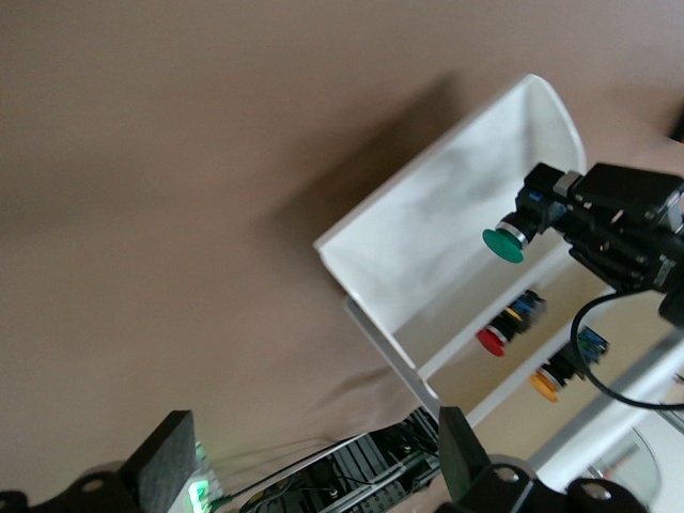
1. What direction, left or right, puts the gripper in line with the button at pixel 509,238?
right
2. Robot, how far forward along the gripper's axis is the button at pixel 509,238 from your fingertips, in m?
0.234 meters
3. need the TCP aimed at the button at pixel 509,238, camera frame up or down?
up
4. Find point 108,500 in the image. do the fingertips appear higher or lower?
higher
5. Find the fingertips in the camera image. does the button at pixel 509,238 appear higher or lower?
higher
